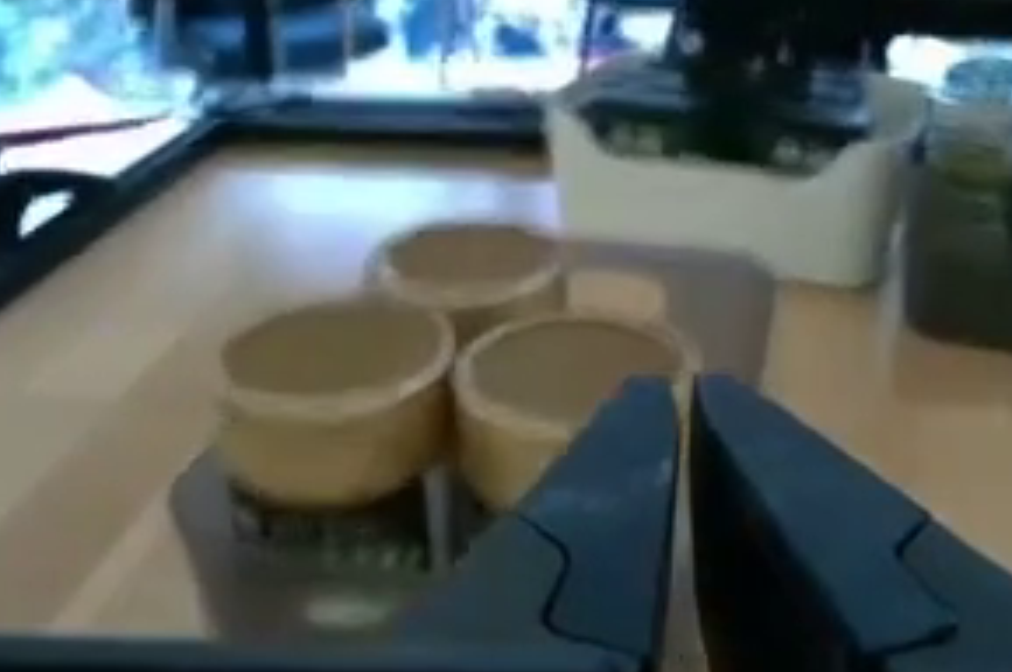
> If a divider were set up midway between the tan lid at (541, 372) and the tan-lidded spice jar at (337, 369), which compartment would the tan lid end up in, from the camera's view: right or left?
A. right
B. left
A.
> If the image is split into two equal columns numbered 0 and 1 from the left, which holds the tan-lidded spice jar, column 0 or column 1?
A. column 1
B. column 0
B.
